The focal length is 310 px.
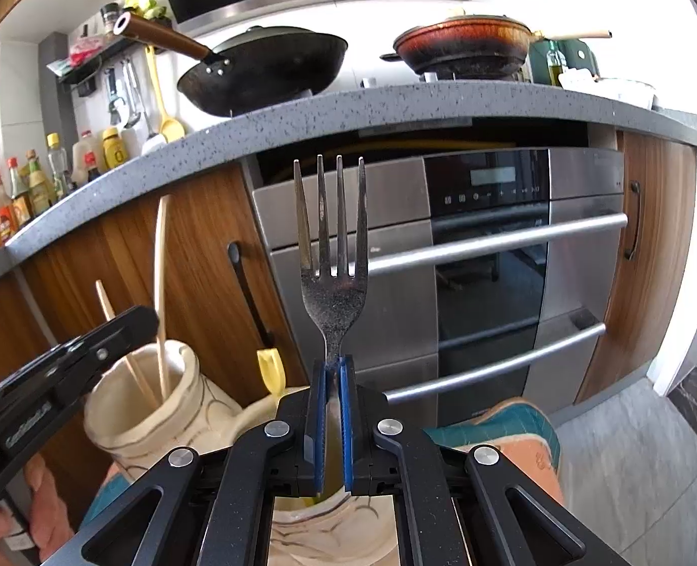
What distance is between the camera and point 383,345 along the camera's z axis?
437 millimetres

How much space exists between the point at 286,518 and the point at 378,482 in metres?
0.068

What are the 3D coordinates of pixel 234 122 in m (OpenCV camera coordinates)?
(-0.112, -0.163, 0.267)

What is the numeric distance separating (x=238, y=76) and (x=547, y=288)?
613mm

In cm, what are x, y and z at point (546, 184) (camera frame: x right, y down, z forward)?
(27.8, -13.9, 35.5)

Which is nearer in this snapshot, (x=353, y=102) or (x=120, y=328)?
(x=120, y=328)

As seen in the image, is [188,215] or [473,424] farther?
[188,215]

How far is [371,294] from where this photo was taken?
397 millimetres

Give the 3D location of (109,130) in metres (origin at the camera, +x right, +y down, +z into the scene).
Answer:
(-0.720, -0.478, 0.652)

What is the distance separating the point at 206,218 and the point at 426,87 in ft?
0.939

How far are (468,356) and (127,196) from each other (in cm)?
53.9

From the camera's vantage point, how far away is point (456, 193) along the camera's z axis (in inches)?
13.90

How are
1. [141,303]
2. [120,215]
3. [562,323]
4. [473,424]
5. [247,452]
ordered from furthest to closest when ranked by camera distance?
1. [562,323]
2. [141,303]
3. [120,215]
4. [473,424]
5. [247,452]

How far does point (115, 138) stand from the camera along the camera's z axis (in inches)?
26.27

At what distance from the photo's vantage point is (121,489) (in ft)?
0.661

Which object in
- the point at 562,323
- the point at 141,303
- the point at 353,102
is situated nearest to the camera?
the point at 353,102

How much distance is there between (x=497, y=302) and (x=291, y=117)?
375mm

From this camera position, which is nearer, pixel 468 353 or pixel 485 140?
pixel 485 140

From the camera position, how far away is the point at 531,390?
534 mm

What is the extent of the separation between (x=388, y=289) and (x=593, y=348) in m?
0.516

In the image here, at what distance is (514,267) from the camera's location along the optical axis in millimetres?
404

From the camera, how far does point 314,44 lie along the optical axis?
1.385 ft

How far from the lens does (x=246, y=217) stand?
34.0 centimetres
